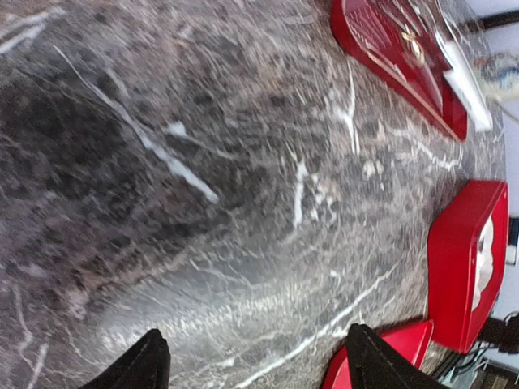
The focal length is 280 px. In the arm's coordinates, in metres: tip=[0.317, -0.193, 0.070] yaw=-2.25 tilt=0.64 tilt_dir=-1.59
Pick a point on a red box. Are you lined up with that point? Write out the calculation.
Red box: pixel (455, 232)
Where the gripper would land, going straight down: (204, 293)
Gap right in the picture ≈ 0.249 m
Gap up in the picture ≈ 0.004 m
Picture right, in the arm's axes = (cos(yaw), sin(yaw)) = (cos(-2.25), sin(-2.25)) = (-0.628, -0.778)
Picture up, in the arm's axes = (-sin(yaw), cos(yaw)) = (0.778, -0.628)
Move = gap right × picture right + gap up × picture up = 0.249 × (-0.628, -0.778) + 0.004 × (0.778, -0.628) = (-0.153, -0.196) m
Goal = tip + move = (0.317, -0.193) + (-0.153, -0.196) = (0.164, -0.389) m
Distance to move = √((-0.153)² + (-0.196)²) = 0.249 m
Lined up (within 0.02 m)? 0.249 ≥ 0.02, so no
